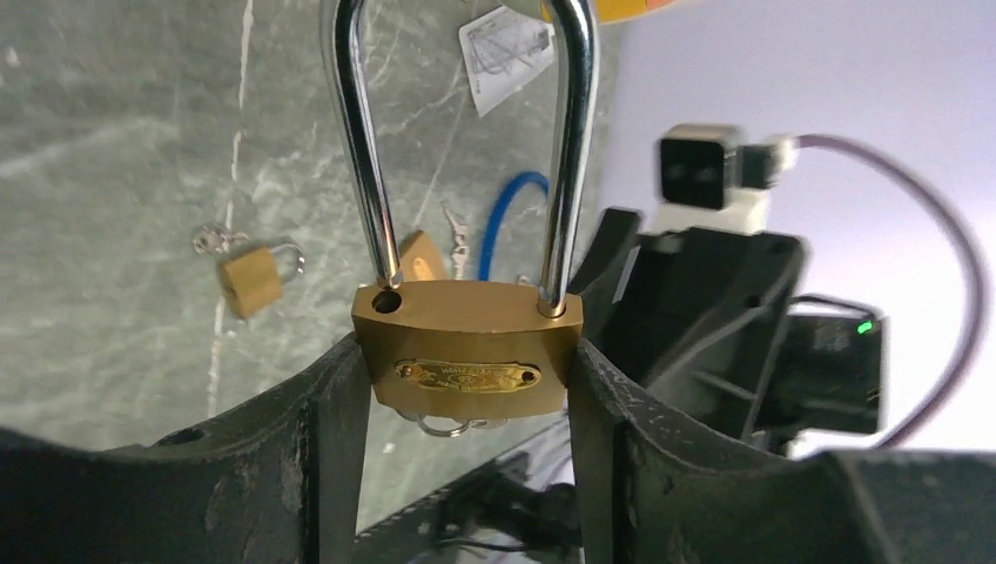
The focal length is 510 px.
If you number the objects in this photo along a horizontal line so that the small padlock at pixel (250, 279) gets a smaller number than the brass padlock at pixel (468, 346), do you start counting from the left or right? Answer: Left
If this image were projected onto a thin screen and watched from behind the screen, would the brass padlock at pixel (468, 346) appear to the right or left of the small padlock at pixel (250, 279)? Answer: Left
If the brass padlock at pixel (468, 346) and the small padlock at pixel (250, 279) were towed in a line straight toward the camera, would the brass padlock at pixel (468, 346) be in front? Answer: Yes
